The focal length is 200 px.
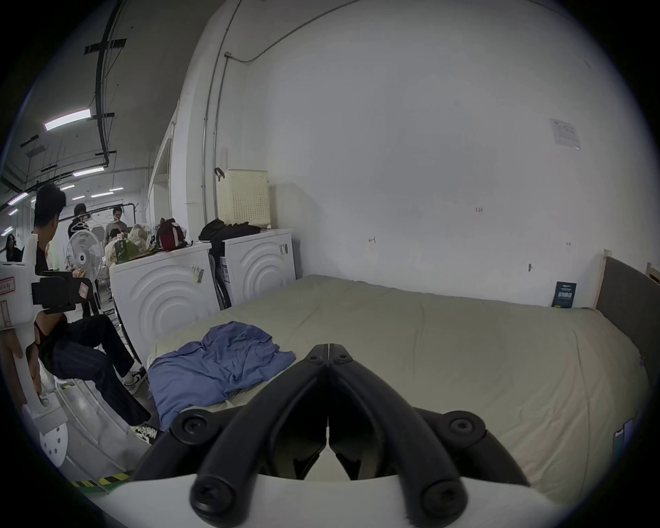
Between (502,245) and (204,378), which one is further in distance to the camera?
(502,245)

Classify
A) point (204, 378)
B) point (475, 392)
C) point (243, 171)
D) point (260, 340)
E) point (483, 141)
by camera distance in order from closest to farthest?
point (475, 392) < point (204, 378) < point (260, 340) < point (483, 141) < point (243, 171)

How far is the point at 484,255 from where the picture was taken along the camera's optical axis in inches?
32.94

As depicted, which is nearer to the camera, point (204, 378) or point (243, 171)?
point (204, 378)

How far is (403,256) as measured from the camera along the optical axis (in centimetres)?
111.4

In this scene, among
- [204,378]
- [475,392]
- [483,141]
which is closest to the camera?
[475,392]

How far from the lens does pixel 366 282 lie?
4.252 feet

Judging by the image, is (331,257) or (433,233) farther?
(331,257)

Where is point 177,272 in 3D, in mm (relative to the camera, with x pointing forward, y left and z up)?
(772, 752, -41)

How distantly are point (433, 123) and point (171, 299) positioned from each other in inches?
66.18

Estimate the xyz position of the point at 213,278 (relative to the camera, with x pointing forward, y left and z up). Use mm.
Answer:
(948, 641, -78)

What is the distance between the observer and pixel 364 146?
1.089m

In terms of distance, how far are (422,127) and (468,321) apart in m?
1.041

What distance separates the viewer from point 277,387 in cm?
6.8

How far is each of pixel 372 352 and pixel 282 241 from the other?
102.8 centimetres

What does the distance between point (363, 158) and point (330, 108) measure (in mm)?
514

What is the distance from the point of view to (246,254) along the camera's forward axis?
1.118 meters

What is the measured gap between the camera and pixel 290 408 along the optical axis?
58mm

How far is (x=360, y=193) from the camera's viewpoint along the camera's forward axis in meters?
1.187

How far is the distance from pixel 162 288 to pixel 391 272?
4.212ft

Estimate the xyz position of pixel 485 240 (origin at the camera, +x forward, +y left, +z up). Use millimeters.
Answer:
(817, -826, 127)

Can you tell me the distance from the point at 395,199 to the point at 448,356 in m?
0.887

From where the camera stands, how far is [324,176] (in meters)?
1.311
